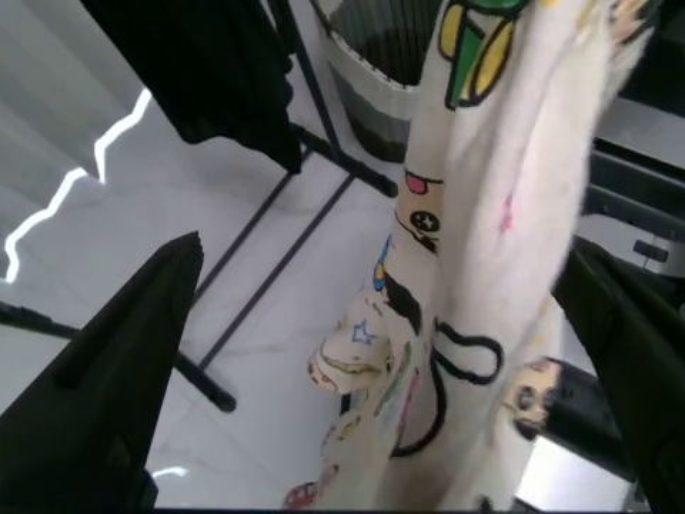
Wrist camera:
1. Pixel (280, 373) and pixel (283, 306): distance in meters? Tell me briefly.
Best guess: 0.177 metres.
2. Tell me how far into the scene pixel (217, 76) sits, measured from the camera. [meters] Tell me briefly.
Depth: 0.759 metres.
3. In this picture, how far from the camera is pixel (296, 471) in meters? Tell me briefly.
Somewhere near 1.105 metres.
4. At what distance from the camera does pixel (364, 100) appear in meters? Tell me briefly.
Approximately 1.069 metres.
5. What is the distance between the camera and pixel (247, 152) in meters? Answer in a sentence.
It's about 1.456 metres away.
